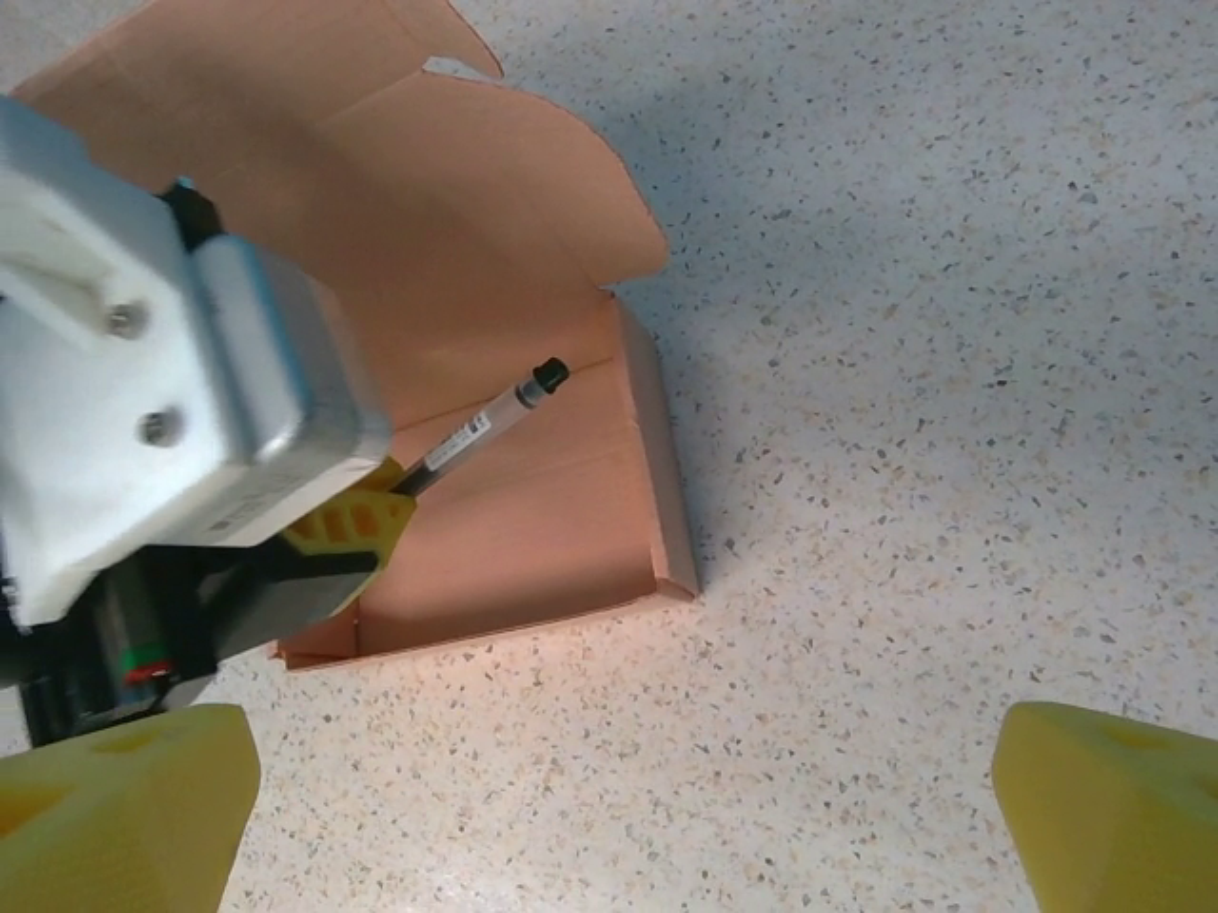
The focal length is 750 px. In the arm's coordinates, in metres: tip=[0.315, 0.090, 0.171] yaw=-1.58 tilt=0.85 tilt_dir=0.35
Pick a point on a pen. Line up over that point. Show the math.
Pen: pixel (518, 400)
Going straight down, the gripper lands at: (809, 721)
Gap right in the image ≈ -0.061 m
Gap up in the image ≈ 0.087 m
Image right, in the arm's axes = (cos(yaw), sin(yaw)) = (cos(-1.58), sin(-1.58)) = (-0.009, -1.000)
Image up, in the arm's axes = (-sin(yaw), cos(yaw)) = (1.000, -0.009)
Move = gap right × image right + gap up × image up = -0.061 × (-0.009, -1.000) + 0.087 × (1.000, -0.009) = (0.088, 0.060) m
Goal = tip + move = (0.315, 0.090) + (0.088, 0.060) = (0.403, 0.150) m
Length of the move = √(0.088² + 0.060²) = 0.107 m
Lined up to begin with (within 0.02 m)? 0.107 ≥ 0.02, so no
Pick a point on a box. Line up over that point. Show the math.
Box: pixel (467, 217)
Going straight down, the gripper lands at: (809, 721)
Gap right in the image ≈ -0.071 m
Gap up in the image ≈ 0.139 m
Image right, in the arm's axes = (cos(yaw), sin(yaw)) = (cos(-1.58), sin(-1.58)) = (-0.009, -1.000)
Image up, in the arm's axes = (-sin(yaw), cos(yaw)) = (1.000, -0.009)
Move = gap right × image right + gap up × image up = -0.071 × (-0.009, -1.000) + 0.139 × (1.000, -0.009) = (0.140, 0.070) m
Goal = tip + move = (0.315, 0.090) + (0.140, 0.070) = (0.455, 0.160) m
Length of the move = √(0.140² + 0.070²) = 0.157 m
Lined up to begin with (within 0.02 m)? 0.157 ≥ 0.02, so no
